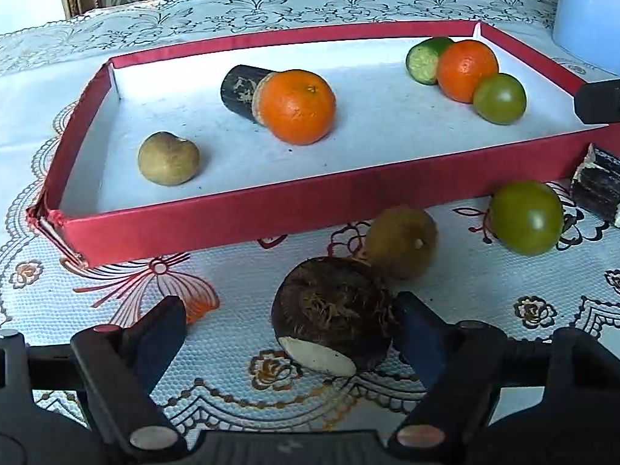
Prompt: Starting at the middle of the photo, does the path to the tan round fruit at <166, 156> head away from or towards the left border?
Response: towards

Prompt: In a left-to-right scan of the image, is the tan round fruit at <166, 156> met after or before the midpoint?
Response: before

